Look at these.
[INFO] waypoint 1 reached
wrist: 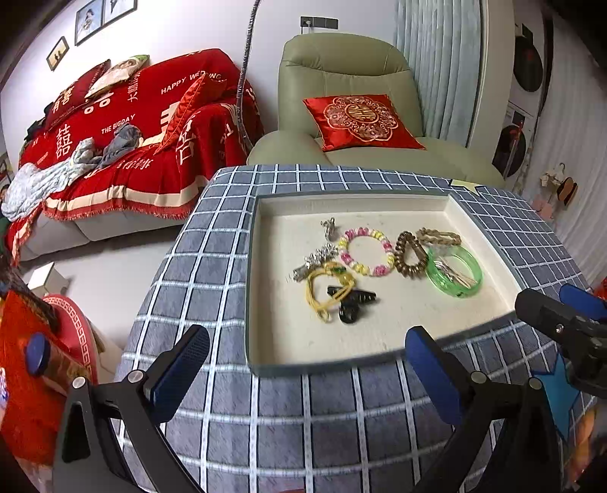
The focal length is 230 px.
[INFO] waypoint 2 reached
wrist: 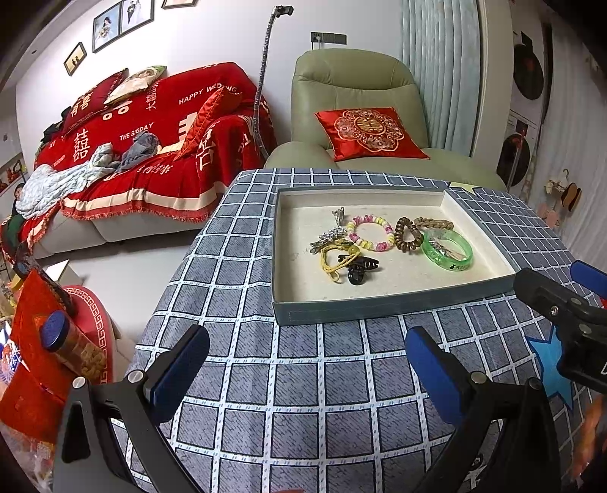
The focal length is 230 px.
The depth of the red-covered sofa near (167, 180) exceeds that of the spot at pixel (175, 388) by 31 inches.
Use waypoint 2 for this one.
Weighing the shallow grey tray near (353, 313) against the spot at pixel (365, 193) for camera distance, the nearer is the shallow grey tray near (353, 313).
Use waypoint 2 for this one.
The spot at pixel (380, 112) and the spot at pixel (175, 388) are 48 inches apart.
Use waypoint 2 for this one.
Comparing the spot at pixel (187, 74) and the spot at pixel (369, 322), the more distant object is the spot at pixel (187, 74).
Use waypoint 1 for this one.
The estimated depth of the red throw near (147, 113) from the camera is 39 inches.
